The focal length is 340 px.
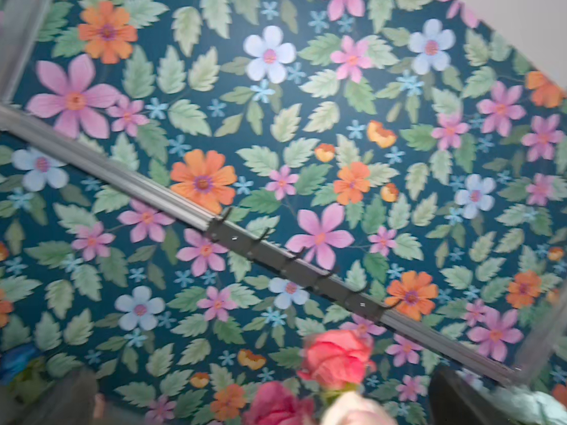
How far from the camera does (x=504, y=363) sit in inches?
34.25

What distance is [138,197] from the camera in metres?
0.601

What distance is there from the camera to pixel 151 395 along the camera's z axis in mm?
701

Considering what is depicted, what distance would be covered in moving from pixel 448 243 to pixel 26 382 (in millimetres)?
820

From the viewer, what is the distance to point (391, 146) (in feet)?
2.198

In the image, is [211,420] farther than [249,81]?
Yes

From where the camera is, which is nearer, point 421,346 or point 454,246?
point 454,246

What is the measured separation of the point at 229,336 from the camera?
70.8 centimetres

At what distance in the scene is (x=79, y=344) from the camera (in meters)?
0.643

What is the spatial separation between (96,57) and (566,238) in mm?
1043

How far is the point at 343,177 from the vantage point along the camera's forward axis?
0.666 m

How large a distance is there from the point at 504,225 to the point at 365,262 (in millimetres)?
329

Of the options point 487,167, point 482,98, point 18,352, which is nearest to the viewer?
point 18,352

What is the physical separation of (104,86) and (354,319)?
64.8cm

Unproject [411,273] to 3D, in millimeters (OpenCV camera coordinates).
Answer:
(272, 121, 757)

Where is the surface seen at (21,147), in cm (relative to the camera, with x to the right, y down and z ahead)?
(-44.2, -10.3, 54.4)

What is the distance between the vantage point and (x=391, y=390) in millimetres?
829

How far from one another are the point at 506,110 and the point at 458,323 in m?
0.448

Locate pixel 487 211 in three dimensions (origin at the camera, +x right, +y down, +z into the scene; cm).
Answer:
(43.8, -0.4, 75.7)

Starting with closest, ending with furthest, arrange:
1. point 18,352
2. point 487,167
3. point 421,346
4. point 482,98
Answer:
point 18,352, point 482,98, point 487,167, point 421,346

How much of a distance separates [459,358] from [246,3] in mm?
842

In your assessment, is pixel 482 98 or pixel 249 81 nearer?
pixel 249 81

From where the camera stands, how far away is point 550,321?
0.861 m
